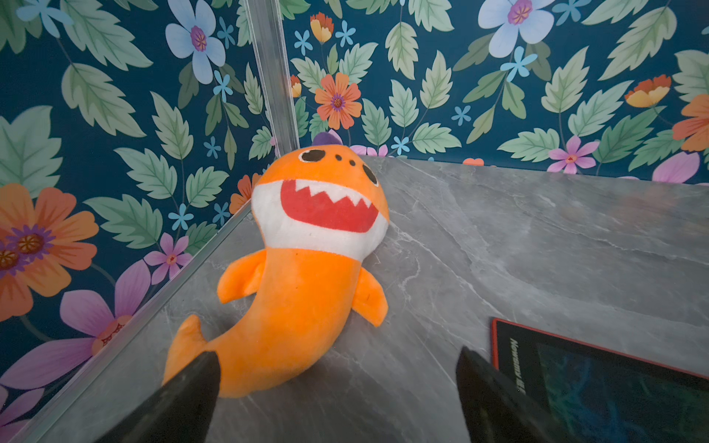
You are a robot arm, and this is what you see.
Input: What left-right shift would put the TCP in line with the orange shark toy @ column 318, row 202 in centimeters? Tell me briefly.
Output: Should be 2 centimeters left.
Input: Depth estimate for the orange shark toy @ column 318, row 202, please. Give it in centimeters. Tell me briefly.
Output: Roughly 19 centimeters from the viewpoint.
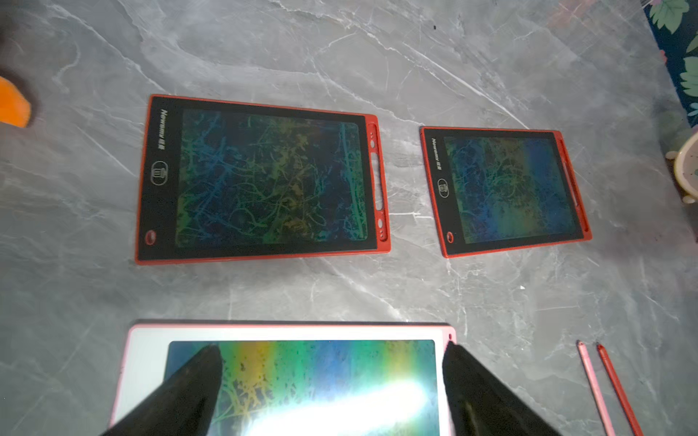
Input: What left-right shift would put the TCP in line with the red tablet @ column 263, row 180 in centimeters? Tell me briefly.
Output: Should be 7 centimeters left.
Input: Depth estimate for the printed circular button symbol @ column 158, row 168, please. Give it in centimeters. Tell me briefly.
Output: Roughly 21 centimeters from the viewpoint.
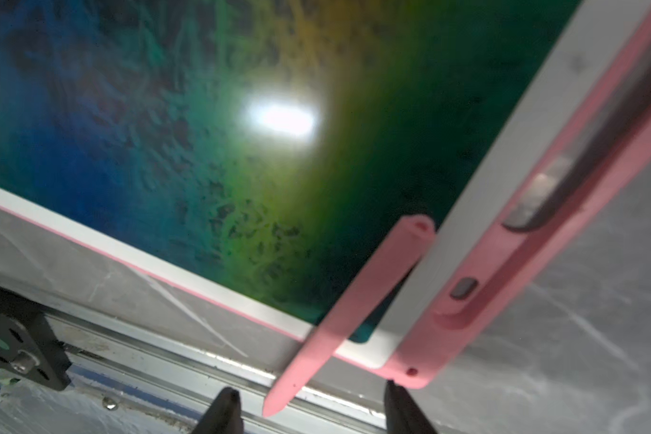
Input: What left-right shift would put the TCP in line with the pink stylus @ column 408, row 240 in centimeters? Tell me briefly.
Output: Should be 3 centimeters right.
Input: Depth estimate for the pink stylus @ column 408, row 240, please. Give it in centimeters. Tell me briefly.
Output: Roughly 8 centimeters from the viewpoint.
